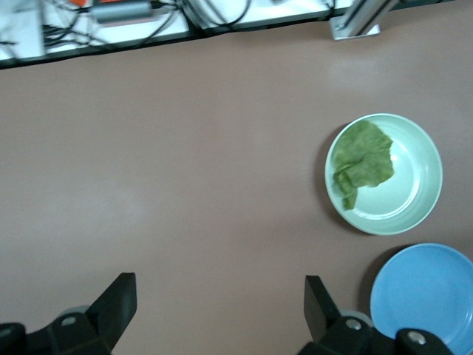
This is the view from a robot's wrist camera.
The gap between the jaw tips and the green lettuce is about 39.5cm.
